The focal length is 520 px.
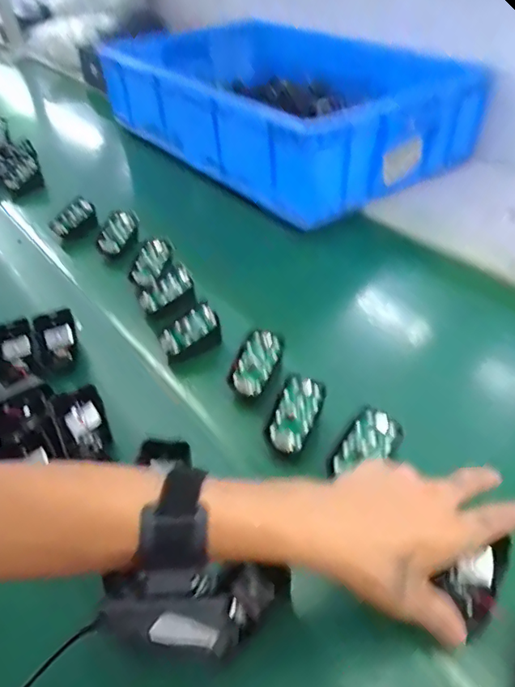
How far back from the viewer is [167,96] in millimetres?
929

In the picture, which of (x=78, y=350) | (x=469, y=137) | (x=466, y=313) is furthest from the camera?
(x=466, y=313)

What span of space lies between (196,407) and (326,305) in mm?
465

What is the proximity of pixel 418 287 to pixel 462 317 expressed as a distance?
12.9 centimetres

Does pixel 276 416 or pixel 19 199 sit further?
pixel 19 199

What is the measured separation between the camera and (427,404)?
1.144m

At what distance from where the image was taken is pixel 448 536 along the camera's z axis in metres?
0.320

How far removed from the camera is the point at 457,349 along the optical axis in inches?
43.35

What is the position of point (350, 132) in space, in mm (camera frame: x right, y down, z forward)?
(120, -273, 675)

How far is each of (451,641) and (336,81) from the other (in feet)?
3.299

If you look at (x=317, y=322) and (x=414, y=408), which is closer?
(x=317, y=322)

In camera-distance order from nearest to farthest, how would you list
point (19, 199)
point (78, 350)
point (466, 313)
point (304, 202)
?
point (78, 350)
point (304, 202)
point (19, 199)
point (466, 313)

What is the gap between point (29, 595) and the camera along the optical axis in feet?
1.244

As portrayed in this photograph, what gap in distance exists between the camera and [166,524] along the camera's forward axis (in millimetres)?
269

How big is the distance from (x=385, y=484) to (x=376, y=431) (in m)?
0.118

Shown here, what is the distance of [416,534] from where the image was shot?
31.3cm

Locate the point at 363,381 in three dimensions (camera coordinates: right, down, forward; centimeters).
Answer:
(22.5, 8.0, 111.2)

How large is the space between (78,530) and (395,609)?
18.8cm

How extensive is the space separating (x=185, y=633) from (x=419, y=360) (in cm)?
93.0

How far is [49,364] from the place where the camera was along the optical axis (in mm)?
571

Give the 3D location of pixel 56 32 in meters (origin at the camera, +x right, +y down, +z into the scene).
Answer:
(-0.605, -0.936, 1.568)

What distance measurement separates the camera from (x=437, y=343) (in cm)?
110.2

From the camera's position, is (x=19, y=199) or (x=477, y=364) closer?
(x=19, y=199)
